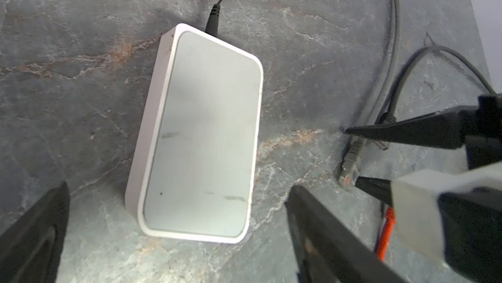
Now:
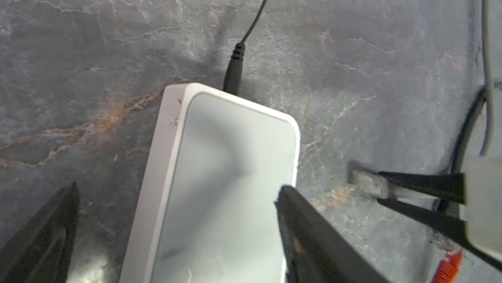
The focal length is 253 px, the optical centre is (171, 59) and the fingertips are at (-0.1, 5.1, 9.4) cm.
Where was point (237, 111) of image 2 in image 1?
[214, 47]
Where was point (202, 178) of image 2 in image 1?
[190, 90]
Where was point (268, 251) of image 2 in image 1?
[241, 149]
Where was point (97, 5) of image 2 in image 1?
out of view
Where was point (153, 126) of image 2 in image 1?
[153, 61]
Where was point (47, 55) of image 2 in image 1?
[78, 5]
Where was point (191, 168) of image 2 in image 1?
[182, 81]
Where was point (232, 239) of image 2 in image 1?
[213, 136]
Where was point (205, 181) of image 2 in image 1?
[192, 93]
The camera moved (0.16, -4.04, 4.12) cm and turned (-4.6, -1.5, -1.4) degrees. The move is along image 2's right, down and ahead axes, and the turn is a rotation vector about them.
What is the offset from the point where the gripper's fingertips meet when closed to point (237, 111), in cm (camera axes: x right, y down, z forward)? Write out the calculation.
Match in image 1: (214, 47)
Lens distortion: small
Without the rotation = (214, 47) rotated by (4.6, 1.5, 1.4) degrees = (222, 28)
Shift in y = 28 − 111 = -83 px
Pixels from centre = 28 − 59 = -31 px
Depth = (focal length × move down − pixels from centre × move ahead) / shift = (253 × (-4.04) − (-31) × 4.12) / (-83) = (-1022.12 − (-127.72)) / (-83) = -894.4 / (-83) = 10.8 cm
Right of the camera = (x − centre x) × depth / focal length = (237 − 171) × 10.8 / 253 = 2.8 cm
Down from the camera = (y − centre y) × depth / focal length = (111 − 59) × 10.8 / 253 = 2.2 cm
From the fingertips = (right, down, depth) − fingertips = (2.8, 2.2, 10.8) − (-0.1, 5.1, 9.4) = (2.9, -2.9, 1.4) cm
Between the fingers? no
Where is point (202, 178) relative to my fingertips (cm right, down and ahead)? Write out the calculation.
Match in image 1: (190, 90)
Lens distortion: small
Without the rotation = (190, 90) rotated by (4.6, 1.5, 1.4) degrees = (196, 70)
Shift in y = 70 − 178 = -108 px
Pixels from centre = 70 − 59 = 11 px
Depth = (focal length × move down − pixels from centre × move ahead) / shift = (253 × (-4.04) − 11 × 4.12) / (-108) = (-1022.12 − 45.32) / (-108) = -1067.44 / (-108) = 9.9 cm
Right of the camera ≈ 1.2 cm
Down from the camera ≈ 4.4 cm
From the fingertips = (right, down, depth) − fingertips = (1.2, 4.4, 9.9) − (-0.1, 5.1, 9.4) = (1.3, -0.7, 0.5) cm
Between the fingers? maybe
